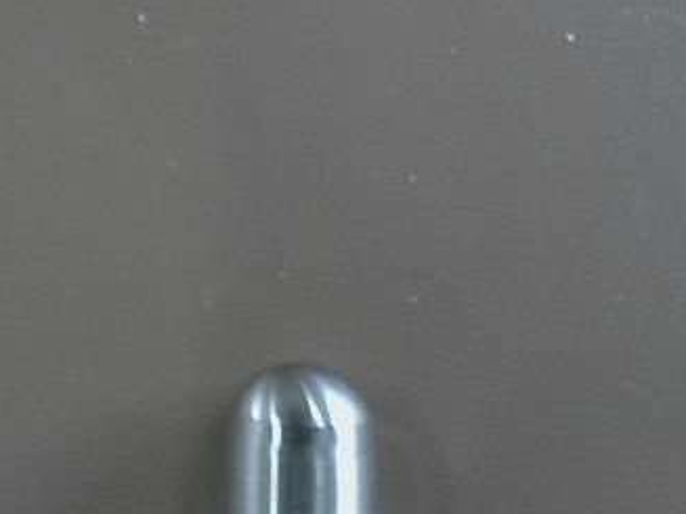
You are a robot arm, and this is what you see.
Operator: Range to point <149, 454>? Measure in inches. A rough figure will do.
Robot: About 7 in
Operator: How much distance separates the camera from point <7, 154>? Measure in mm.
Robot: About 167 mm
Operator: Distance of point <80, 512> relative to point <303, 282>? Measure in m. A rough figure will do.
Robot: About 0.05 m
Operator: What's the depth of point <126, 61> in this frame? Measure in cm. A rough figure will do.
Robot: About 17 cm
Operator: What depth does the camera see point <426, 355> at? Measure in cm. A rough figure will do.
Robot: About 17 cm
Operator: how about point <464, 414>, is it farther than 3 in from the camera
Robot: Yes
